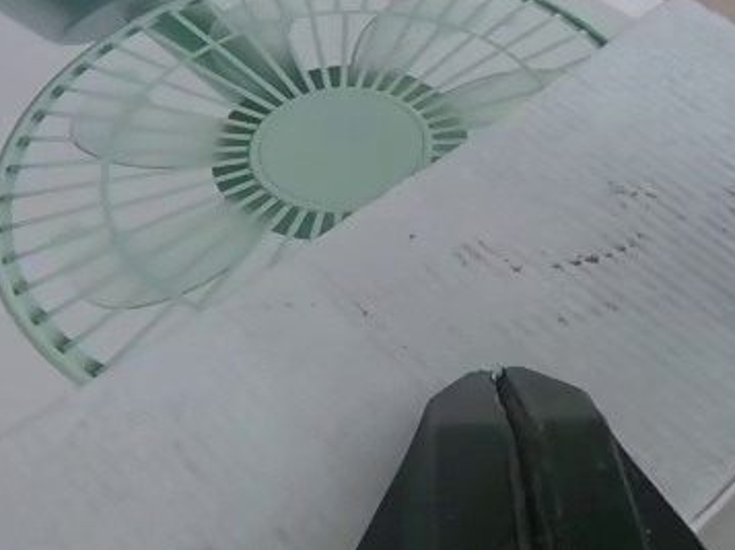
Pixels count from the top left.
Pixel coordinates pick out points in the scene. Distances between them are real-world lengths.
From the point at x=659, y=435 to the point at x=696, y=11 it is 10 centimeters.
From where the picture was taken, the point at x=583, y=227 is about 13 centimeters away.
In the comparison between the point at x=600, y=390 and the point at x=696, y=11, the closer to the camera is the point at x=600, y=390.
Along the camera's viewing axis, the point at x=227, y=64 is 16 centimeters out.
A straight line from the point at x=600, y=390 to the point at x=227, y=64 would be 10 centimeters long.
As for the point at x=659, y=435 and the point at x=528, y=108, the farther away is the point at x=528, y=108.
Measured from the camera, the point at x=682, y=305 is 11 centimeters away.
